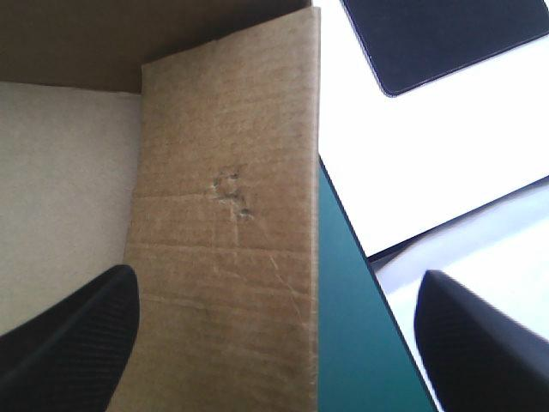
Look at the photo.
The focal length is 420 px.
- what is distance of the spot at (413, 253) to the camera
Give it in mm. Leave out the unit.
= 266
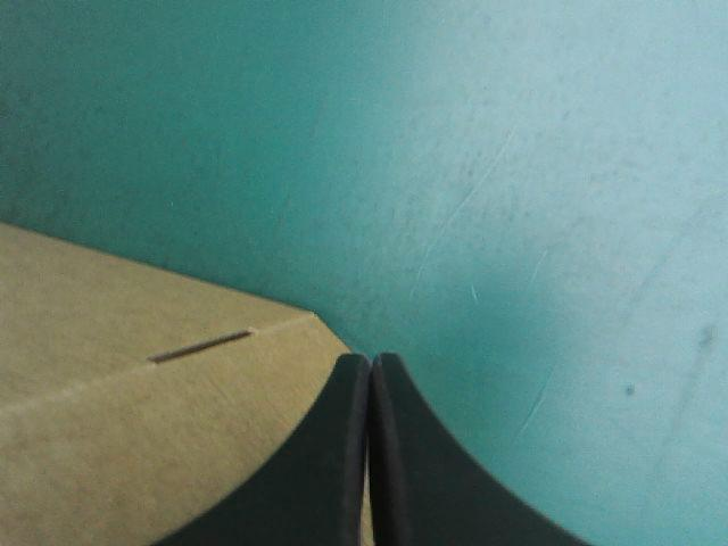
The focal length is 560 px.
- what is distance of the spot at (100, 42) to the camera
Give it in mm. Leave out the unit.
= 310
